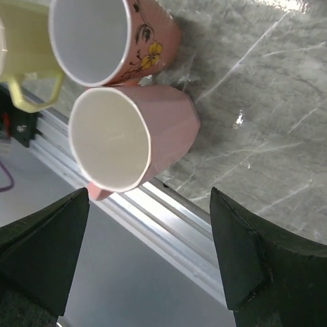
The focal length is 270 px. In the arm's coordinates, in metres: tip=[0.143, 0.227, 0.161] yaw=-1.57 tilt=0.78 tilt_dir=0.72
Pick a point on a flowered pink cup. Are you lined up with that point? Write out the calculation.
Flowered pink cup: at (105, 37)
Spot straight below the gripper: (234, 142)
Offset right in the image ≈ -0.107 m
Offset up in the image ≈ 0.096 m
Image right, in the arm's axes = (cos(yaw), sin(yaw)) = (cos(-1.57), sin(-1.57)) = (0.001, -1.000)
Image up, in the arm's axes = (-sin(yaw), cos(yaw)) = (1.000, 0.001)
Move = offset right × image right + offset up × image up = -0.107 × (0.001, -1.000) + 0.096 × (1.000, 0.001) = (0.096, 0.107) m
New position = tip + move = (0.143, 0.227) + (0.096, 0.107) = (0.239, 0.334) m
Length of the move = √(0.096² + 0.107²) = 0.144 m
Lined up (within 0.02 m)? 0.144 ≥ 0.02, so no
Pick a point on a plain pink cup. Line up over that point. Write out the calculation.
Plain pink cup: at (132, 133)
Spot straight below the gripper: (234, 142)
Offset right in the image ≈ -0.064 m
Offset up in the image ≈ 0.016 m
Image right, in the arm's axes = (cos(yaw), sin(yaw)) = (cos(-1.57), sin(-1.57)) = (0.001, -1.000)
Image up, in the arm's axes = (-sin(yaw), cos(yaw)) = (1.000, 0.001)
Move = offset right × image right + offset up × image up = -0.064 × (0.001, -1.000) + 0.016 × (1.000, 0.001) = (0.016, 0.064) m
New position = tip + move = (0.143, 0.227) + (0.016, 0.064) = (0.159, 0.291) m
Length of the move = √(0.016² + 0.064²) = 0.066 m
Lined up to begin with (within 0.02 m)? 0.066 ≥ 0.02, so no
